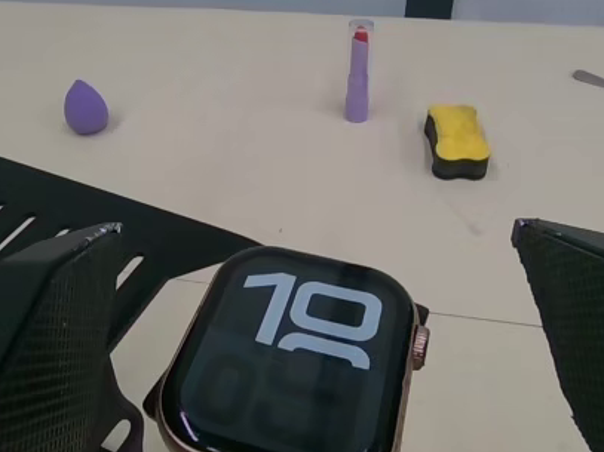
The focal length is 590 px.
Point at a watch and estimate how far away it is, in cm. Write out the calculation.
Pixel: (281, 399)
Edges: (183, 342), (405, 406)
Size in pixels = sqrt((405 - 183)^2 + (406 - 342)^2) = 231 px
Actual size ≈ 4.2 cm
Depth = focal length * actual size / size in pixels = 590 * 4.2 / 231 = 10.7 cm
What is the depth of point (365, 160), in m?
0.424
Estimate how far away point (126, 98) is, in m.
0.512
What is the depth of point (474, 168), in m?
0.396
